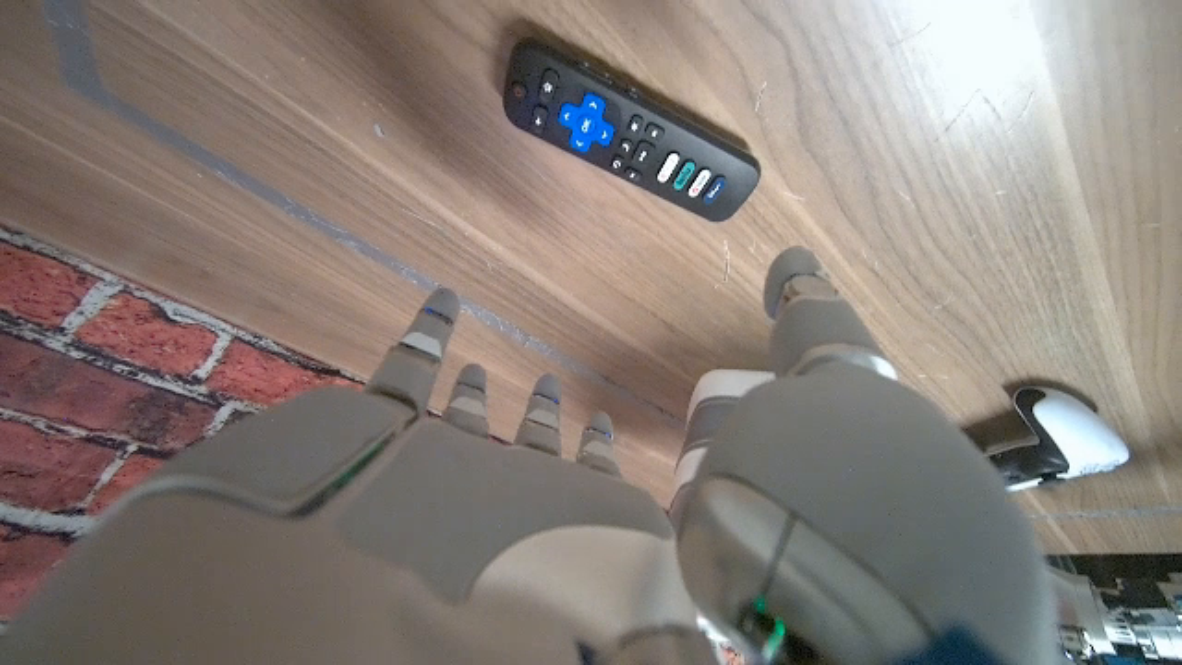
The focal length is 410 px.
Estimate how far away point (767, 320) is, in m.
0.335
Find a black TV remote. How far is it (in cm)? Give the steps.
Pixel: (567, 102)
Edge pixels: (508, 73), (750, 192)
Size in pixels = √((750 − 508)² + (192 − 73)²) = 270 px
Physical size ≈ 13.8 cm
Depth = focal length × physical size / size in pixels = 410 × 13.8 / 270 = 21.0 cm
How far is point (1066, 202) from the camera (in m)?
0.223
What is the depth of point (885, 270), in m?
0.277
